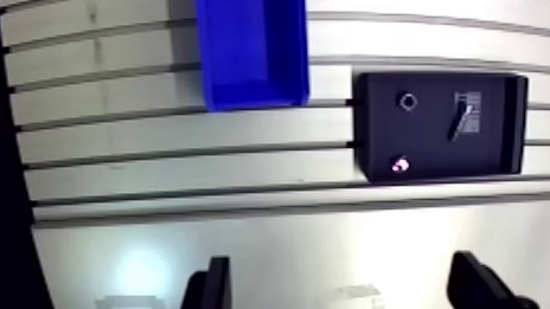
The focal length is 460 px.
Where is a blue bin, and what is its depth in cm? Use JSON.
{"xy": [251, 97], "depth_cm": 46.3}
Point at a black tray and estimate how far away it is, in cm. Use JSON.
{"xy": [496, 152], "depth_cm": 52.3}
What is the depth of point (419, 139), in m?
0.515
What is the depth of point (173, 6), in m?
0.454
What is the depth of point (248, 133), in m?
0.514
